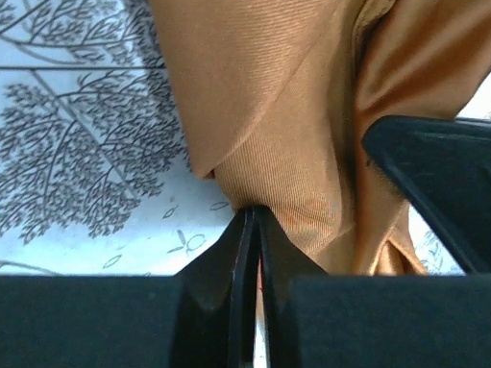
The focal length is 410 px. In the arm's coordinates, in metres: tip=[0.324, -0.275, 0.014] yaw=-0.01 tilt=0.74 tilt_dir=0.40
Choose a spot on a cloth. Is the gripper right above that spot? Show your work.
Cloth: at (326, 11)
Spot straight below the gripper: (249, 206)
Offset right in the picture: about 0.011 m
Offset up in the picture: about 0.072 m
Picture right, in the arm's axes = (cos(yaw), sin(yaw)) = (cos(-0.01), sin(-0.01)) = (1.000, -0.010)
Picture up, in the arm's axes = (-sin(yaw), cos(yaw)) = (0.010, 1.000)
Move = offset right * picture right + offset up * picture up = 0.011 * (1.000, -0.010) + 0.072 * (0.010, 1.000) = (0.012, 0.072) m
New position = tip + move = (0.324, -0.275) + (0.012, 0.072) = (0.336, -0.203) m
Length of the move = sqrt(0.012^2 + 0.072^2) = 0.073 m
Lined up (within 0.02 m)? 0.073 >= 0.02, so no
